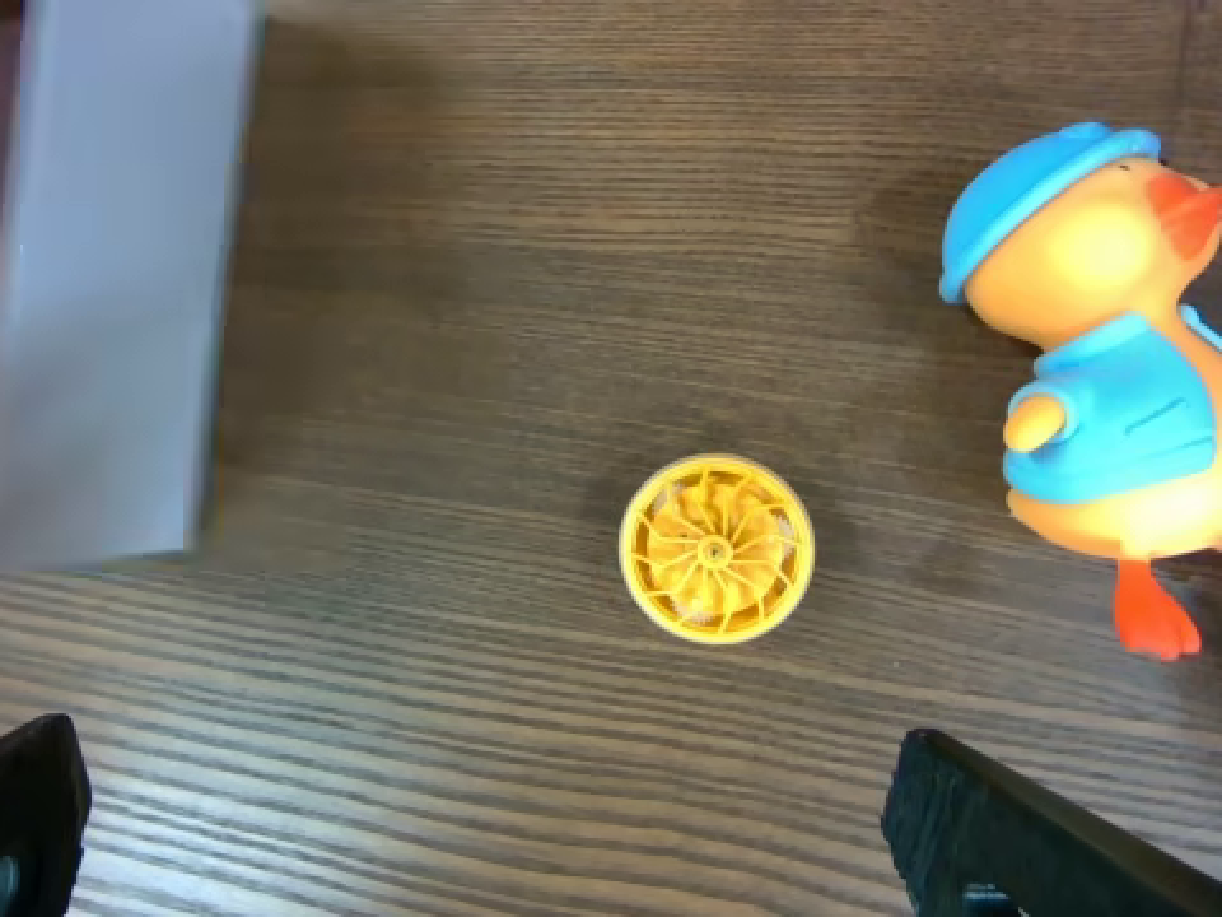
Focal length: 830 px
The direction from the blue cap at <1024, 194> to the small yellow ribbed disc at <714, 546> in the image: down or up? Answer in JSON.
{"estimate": "down"}
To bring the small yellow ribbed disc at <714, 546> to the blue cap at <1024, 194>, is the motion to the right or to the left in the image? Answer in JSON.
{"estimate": "right"}
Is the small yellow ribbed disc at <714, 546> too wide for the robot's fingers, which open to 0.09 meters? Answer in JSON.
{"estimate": false}
